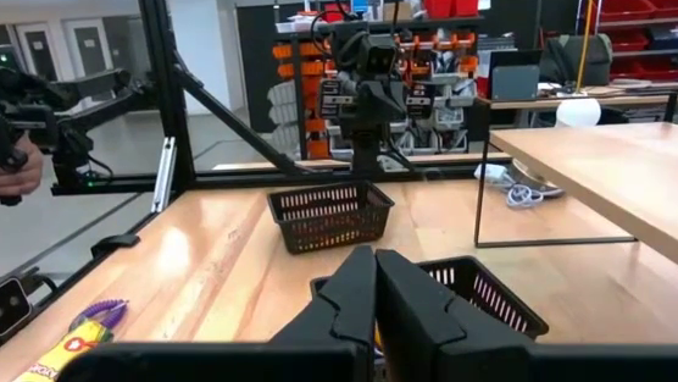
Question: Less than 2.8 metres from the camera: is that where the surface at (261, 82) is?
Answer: no

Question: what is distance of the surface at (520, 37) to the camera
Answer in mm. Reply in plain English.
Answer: The surface at (520, 37) lies at roughly 3724 millimetres from the camera.

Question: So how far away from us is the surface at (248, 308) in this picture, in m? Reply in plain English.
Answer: Relative to the camera, the surface at (248, 308) sits at a depth of 0.401 metres.

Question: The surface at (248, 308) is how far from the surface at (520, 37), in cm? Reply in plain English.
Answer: Measured in 3D, the distance from the surface at (520, 37) to the surface at (248, 308) is 408.9 centimetres.

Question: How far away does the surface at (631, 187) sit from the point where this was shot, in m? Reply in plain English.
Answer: The surface at (631, 187) sits 0.257 metres from the camera.

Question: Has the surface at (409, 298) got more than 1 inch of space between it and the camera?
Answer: yes

